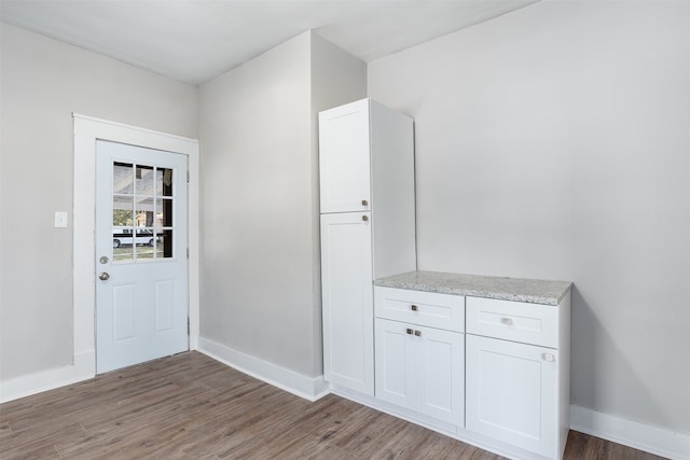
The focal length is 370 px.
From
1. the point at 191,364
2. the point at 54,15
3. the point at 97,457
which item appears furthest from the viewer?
the point at 191,364

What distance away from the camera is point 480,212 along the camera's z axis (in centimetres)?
252

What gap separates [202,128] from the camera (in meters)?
3.72

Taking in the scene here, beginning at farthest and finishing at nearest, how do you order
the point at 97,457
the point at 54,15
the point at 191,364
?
the point at 191,364 → the point at 54,15 → the point at 97,457

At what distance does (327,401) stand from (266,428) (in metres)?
0.49

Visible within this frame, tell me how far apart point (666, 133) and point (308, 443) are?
101 inches

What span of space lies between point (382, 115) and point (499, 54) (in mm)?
870

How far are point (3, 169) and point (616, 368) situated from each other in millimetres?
4136

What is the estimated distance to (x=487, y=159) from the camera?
2492mm

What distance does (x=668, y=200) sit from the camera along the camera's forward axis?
6.29ft

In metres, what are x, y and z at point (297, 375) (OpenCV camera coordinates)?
(-0.36, 1.08, 2.73)

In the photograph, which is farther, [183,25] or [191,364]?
[191,364]

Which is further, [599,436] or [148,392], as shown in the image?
[148,392]

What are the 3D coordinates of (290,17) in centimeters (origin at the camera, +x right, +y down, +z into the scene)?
(-37, -144, 249)

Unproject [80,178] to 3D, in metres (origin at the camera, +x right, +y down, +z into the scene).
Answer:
(-2.12, -0.42, 2.95)

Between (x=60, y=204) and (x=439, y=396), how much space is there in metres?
3.08

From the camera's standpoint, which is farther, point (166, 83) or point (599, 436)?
point (166, 83)

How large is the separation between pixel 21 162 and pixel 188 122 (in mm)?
1413

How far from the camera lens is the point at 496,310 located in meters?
1.92

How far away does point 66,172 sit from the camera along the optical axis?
2.88 m

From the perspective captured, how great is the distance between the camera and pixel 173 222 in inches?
140

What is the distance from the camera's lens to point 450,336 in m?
2.08

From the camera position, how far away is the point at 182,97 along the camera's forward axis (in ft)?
11.9
